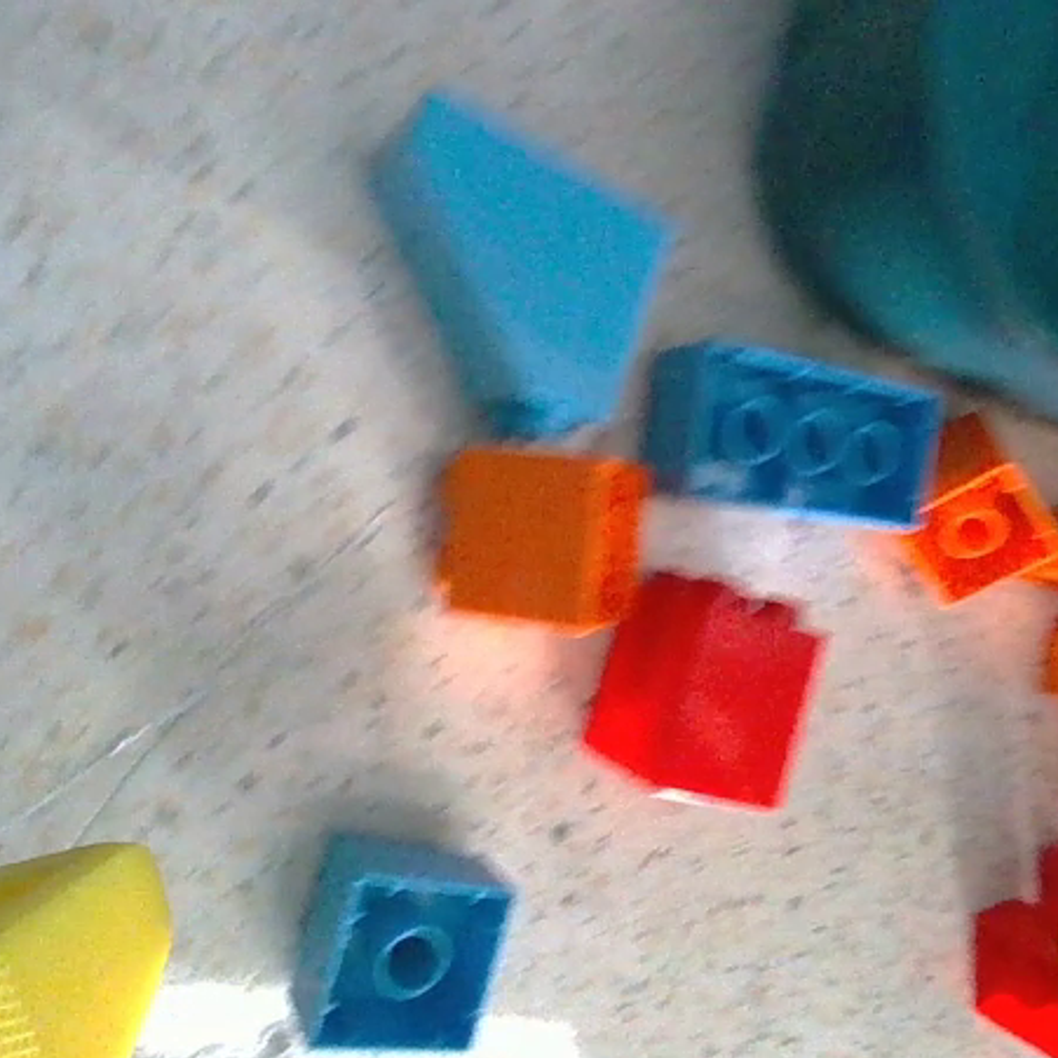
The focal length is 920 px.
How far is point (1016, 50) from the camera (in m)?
0.235
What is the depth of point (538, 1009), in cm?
20.1
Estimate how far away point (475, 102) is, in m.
0.176
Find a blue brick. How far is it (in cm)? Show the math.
Pixel: (801, 435)
Edge pixels: (777, 508), (802, 360)
Size in the image = sqrt((802 - 777)^2 + (508 - 360)^2) = 150 px
Actual size ≈ 3.1 cm
Distance = focal length * actual size / size in the image = 920 * 3.1 / 150 = 19.0 cm
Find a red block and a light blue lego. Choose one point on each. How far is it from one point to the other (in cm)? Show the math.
Red block: pixel (697, 709), depth ≈ 17.5 cm
Light blue lego: pixel (536, 263), depth ≈ 15.2 cm
Gap across the image ≈ 8.3 cm
Depth gap = 17.5 - 15.2 = 2.3 cm
Total distance = sqrt(gap across the image^2 + depth gap^2) = sqrt(8.3^2 + 2.3^2) = 8.6 cm
